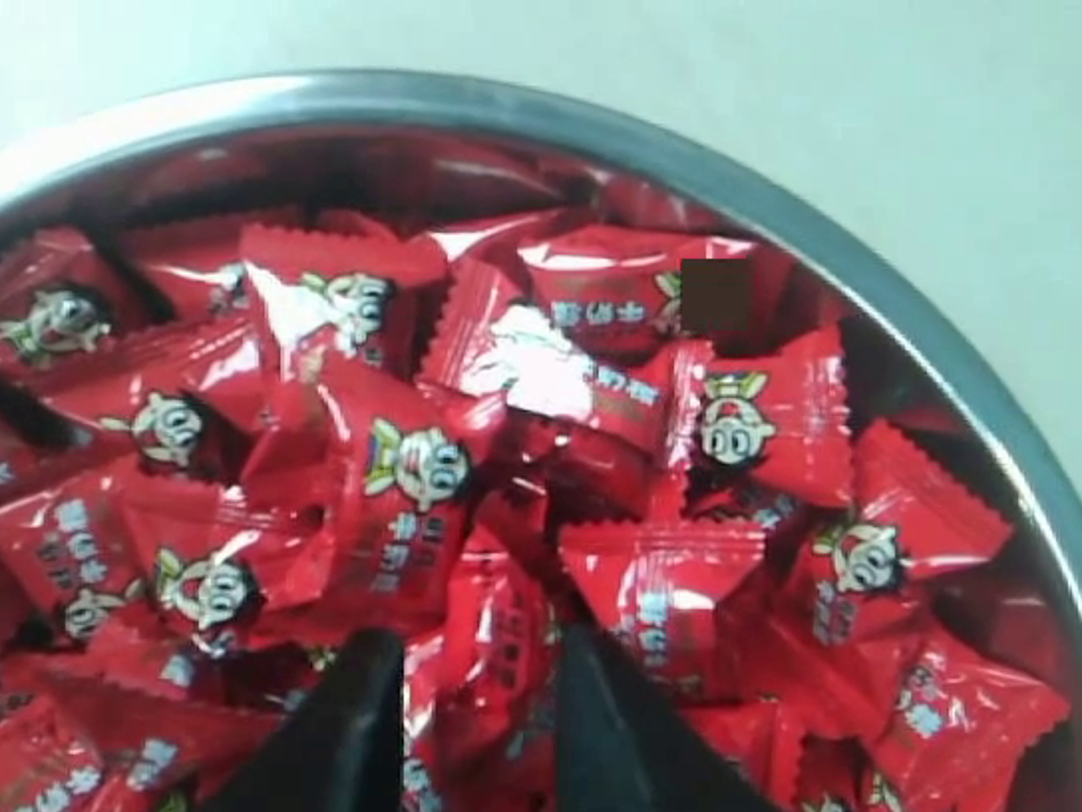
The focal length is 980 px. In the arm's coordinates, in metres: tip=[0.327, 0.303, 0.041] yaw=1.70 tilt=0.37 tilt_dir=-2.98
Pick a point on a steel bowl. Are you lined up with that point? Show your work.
Steel bowl: at (444, 148)
Spot straight below the gripper: (483, 676)
Offset right in the image ≈ -0.008 m
Offset up in the image ≈ 0.077 m
Image right, in the arm's axes = (cos(yaw), sin(yaw)) = (cos(1.70), sin(1.70)) = (-0.129, 0.992)
Image up, in the arm's axes = (-sin(yaw), cos(yaw)) = (-0.992, -0.129)
Move = offset right × image right + offset up × image up = -0.008 × (-0.129, 0.992) + 0.077 × (-0.992, -0.129) = (-0.075, -0.018) m
New position = tip + move = (0.327, 0.303) + (-0.075, -0.018) = (0.252, 0.285) m
Distance to move = √((-0.075)² + (-0.018)²) = 0.077 m
Lined up (within 0.02 m)? 0.077 ≥ 0.02, so no
